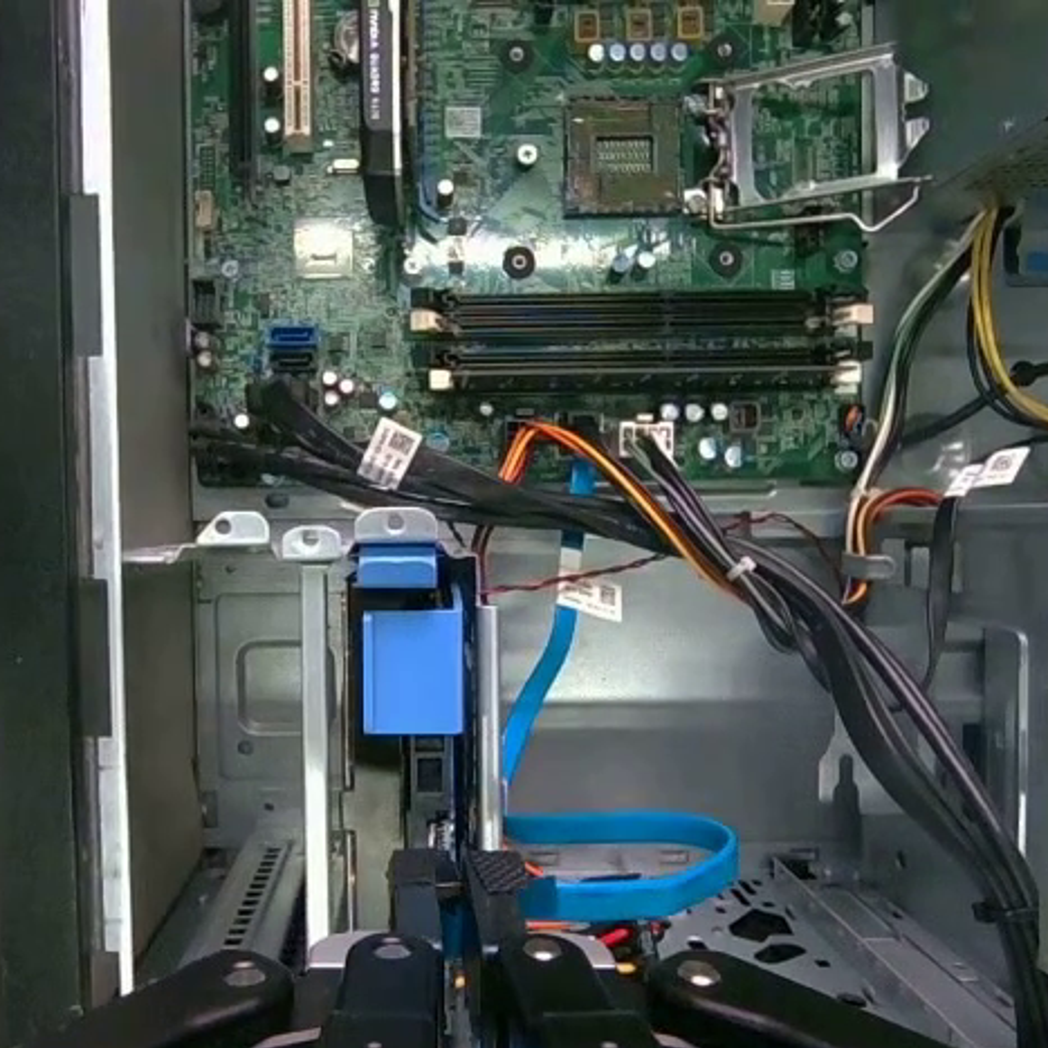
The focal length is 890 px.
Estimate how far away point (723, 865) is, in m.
0.203
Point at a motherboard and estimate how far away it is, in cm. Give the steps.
Pixel: (452, 230)
Opposite edges: (191, 241), (860, 241)
Apparent span = 860 − 191 = 669 px
Real span ≈ 24.5 cm
Depth = focal length × real span ÷ apparent span = 890 × 24.5 ÷ 669 = 32.6 cm
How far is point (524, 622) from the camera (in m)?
0.344
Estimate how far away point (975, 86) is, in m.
0.269
